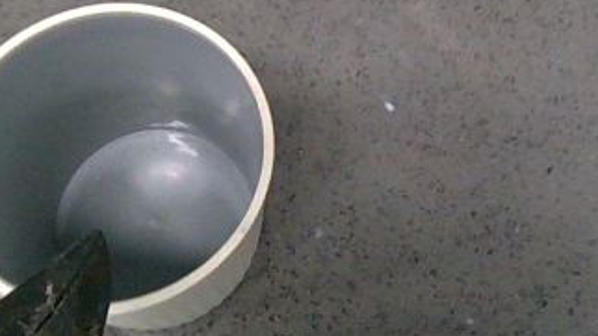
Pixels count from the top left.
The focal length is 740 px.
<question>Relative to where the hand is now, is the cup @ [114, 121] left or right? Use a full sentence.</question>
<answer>From the hand's current position, the cup @ [114, 121] is to the left.</answer>
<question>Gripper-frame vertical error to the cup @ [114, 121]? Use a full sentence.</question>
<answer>The gripper's vertical error to the cup @ [114, 121], expressed in its own frame, is 74 millimeters down.</answer>
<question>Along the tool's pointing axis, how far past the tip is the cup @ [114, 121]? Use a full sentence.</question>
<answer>In the pointing direction, the distance still to close between the jaws and the cup @ [114, 121] is 145 millimeters.</answer>
